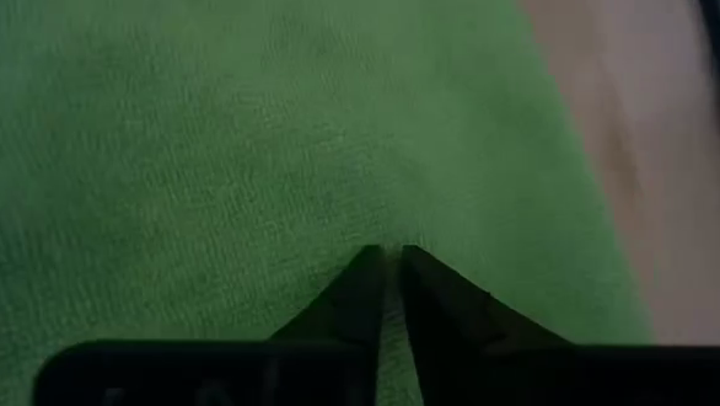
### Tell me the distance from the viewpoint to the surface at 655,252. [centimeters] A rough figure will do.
13cm, roughly.

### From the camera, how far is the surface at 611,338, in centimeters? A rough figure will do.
Somewhere near 12cm.

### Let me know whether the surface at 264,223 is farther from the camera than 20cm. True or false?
False.

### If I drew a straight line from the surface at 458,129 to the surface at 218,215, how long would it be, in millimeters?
Around 72mm, point to point.

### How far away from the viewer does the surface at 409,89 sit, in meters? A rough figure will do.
Roughly 0.12m from the viewpoint.

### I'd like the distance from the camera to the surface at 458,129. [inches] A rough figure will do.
About 5in.

